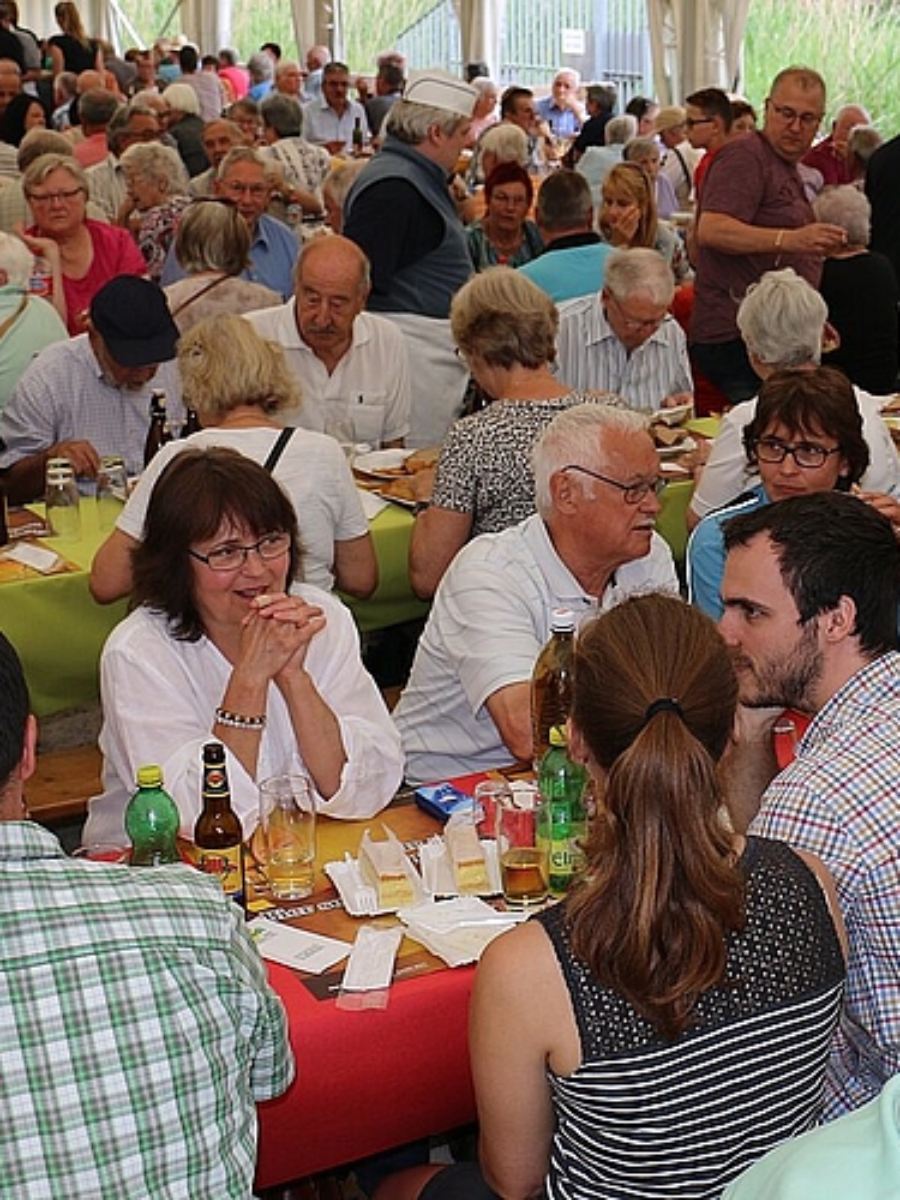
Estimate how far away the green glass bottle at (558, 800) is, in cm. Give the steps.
Opposite edges: (562, 725), (562, 894)
Real size ≈ 24.9 cm
Apparent size = 894 - 725 = 169 px
Focal length ≈ 1790 px
Distance = focal length * real size / apparent size = 1790 * 24.9 / 169 = 263.7 cm
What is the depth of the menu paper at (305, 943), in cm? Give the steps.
Opposite edges: (247, 925), (348, 955)
Real size ≈ 14.4 cm
Apparent size = sqrt((348 - 247)^2 + (955 - 925)^2) = 105 px
Distance = focal length * real size / apparent size = 1790 * 14.4 / 105 = 245.5 cm
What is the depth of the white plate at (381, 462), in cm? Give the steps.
Opposite edges: (352, 462), (406, 462)
Real size ≈ 15.3 cm
Apparent size = 406 - 352 = 54 px
Distance = focal length * real size / apparent size = 1790 * 15.3 / 54 = 507.2 cm
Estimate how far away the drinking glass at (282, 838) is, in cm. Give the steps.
Opposite edges: (286, 774), (286, 902)
Real size ≈ 18.7 cm
Apparent size = 902 - 774 = 128 px
Distance = focal length * real size / apparent size = 1790 * 18.7 / 128 = 261.5 cm
